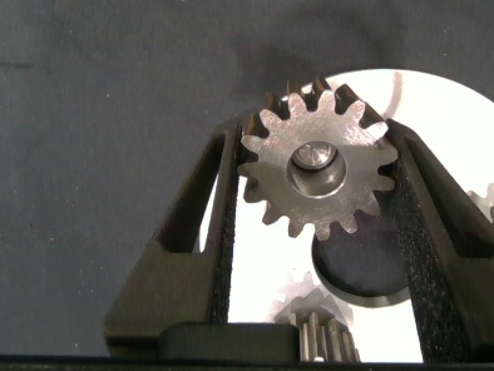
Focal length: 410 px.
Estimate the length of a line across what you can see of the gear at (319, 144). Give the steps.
Real size: about 4.0 cm
Edges: (309, 223), (328, 84)
Size in pixels = sqrt((328 - 309)^2 + (223 - 84)^2) = 140 px
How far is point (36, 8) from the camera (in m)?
0.149
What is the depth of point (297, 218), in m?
0.115
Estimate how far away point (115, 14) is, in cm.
14.9
